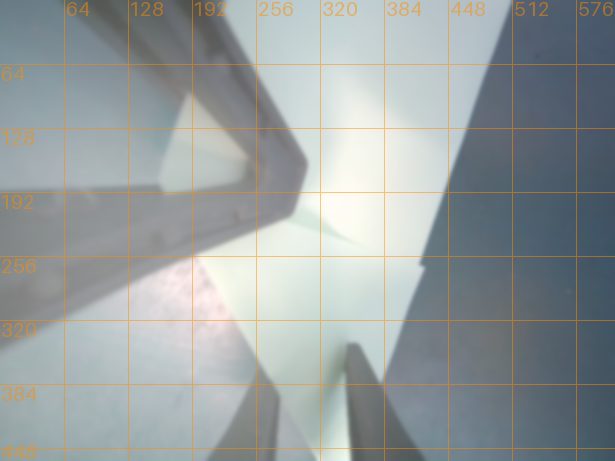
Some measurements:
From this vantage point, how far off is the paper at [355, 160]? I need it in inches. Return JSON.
{"estimate_in": 3.8}
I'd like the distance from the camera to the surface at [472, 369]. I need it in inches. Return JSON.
{"estimate_in": 4.6}
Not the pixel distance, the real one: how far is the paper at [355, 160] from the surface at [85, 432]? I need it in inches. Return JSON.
{"estimate_in": 6.1}
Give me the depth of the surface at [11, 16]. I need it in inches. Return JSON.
{"estimate_in": 3.6}
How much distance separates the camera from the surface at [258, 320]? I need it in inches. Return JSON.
{"estimate_in": 4.2}
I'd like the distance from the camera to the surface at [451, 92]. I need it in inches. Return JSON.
{"estimate_in": 3.8}
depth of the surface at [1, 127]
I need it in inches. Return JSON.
{"estimate_in": 3.8}
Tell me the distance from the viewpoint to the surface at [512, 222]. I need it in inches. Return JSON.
{"estimate_in": 4.2}
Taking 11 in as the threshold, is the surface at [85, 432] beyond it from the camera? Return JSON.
{"estimate": false}
